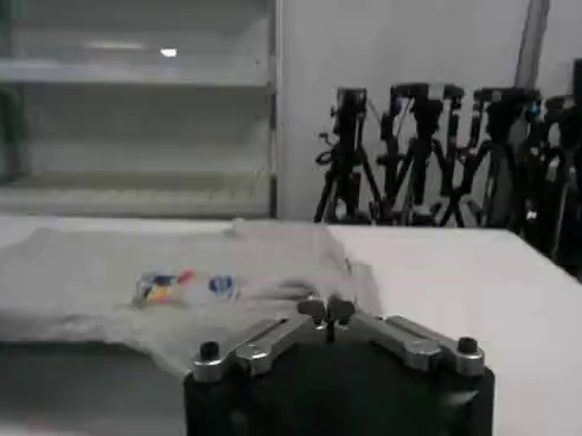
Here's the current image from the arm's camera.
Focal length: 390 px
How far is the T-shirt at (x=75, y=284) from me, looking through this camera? 54.4 centimetres.
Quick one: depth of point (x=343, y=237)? 72.7 centimetres.
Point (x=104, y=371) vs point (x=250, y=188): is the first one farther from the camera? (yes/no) No.
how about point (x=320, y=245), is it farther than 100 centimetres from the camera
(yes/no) No.
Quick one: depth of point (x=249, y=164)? 152.8 centimetres.
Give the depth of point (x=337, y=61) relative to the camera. 163.5 centimetres.
